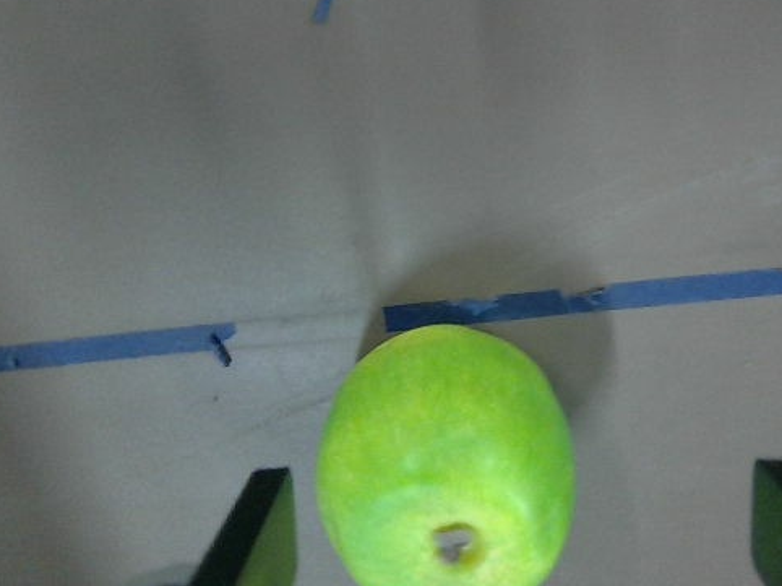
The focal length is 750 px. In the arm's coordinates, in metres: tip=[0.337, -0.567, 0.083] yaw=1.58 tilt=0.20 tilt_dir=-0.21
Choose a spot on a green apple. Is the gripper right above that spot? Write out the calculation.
Green apple: pixel (446, 456)
Going straight down, the gripper lands at: (510, 301)
Gap right in the picture ≈ -0.018 m
Gap up in the picture ≈ -0.019 m
Picture right, in the arm's axes = (cos(yaw), sin(yaw)) = (cos(1.58), sin(1.58)) = (-0.009, 1.000)
Picture up, in the arm's axes = (-sin(yaw), cos(yaw)) = (-1.000, -0.009)
Move = gap right × picture right + gap up × picture up = -0.018 × (-0.009, 1.000) + (-0.019) × (-1.000, -0.009) = (0.019, -0.018) m
Target = tip + move = (0.337, -0.567) + (0.019, -0.018) = (0.356, -0.585) m
Distance to move = √(0.019² + (-0.018)²) = 0.026 m
Lined up (within 0.02 m)? 0.026 ≥ 0.02, so no
